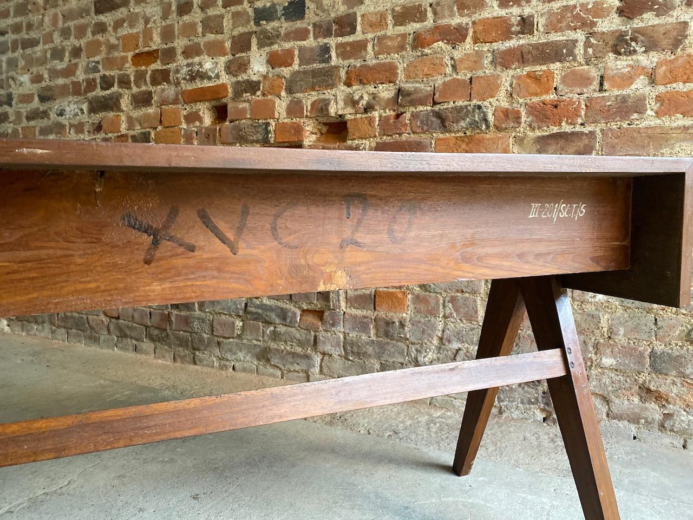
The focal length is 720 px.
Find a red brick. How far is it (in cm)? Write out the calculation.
Position in the image: (636, 39)
Opposite edges: (584, 47), (687, 32)
Size in the image = √((687 − 584)² + (47 − 32)²) = 104 px
Actual size ≈ 23.5 cm
Distance from the camera = focal length × actual size / size in the image = 720 × 23.5 / 104 = 162.7 cm
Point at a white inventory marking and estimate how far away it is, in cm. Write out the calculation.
Position in the image: (557, 210)
Opposite edges: (529, 210), (586, 209)
Size in the image = √((586 − 529)² + (210 − 209)²) = 57 px
Actual size ≈ 9.7 cm
Distance from the camera = focal length × actual size / size in the image = 720 × 9.7 / 57 = 122.5 cm
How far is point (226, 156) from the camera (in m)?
0.927
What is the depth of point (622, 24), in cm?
163.5
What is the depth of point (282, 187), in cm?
104.9
